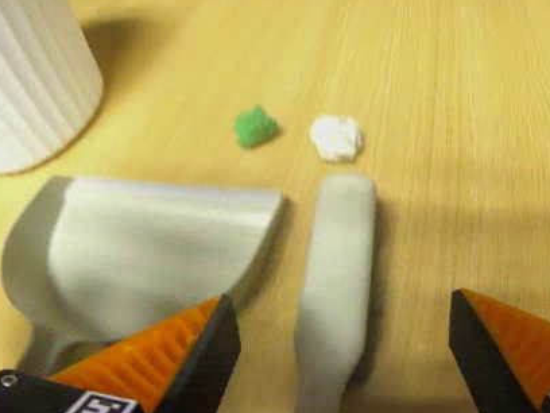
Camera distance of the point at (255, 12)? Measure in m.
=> That's 0.408 m.
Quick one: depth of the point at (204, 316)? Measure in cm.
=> Close to 14.3 cm.
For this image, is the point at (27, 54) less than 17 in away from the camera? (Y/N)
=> Y
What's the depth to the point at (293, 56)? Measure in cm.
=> Looks like 35.9 cm.
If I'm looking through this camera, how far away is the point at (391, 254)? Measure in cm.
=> About 24.7 cm.
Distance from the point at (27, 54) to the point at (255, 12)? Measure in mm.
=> Roughly 245 mm.
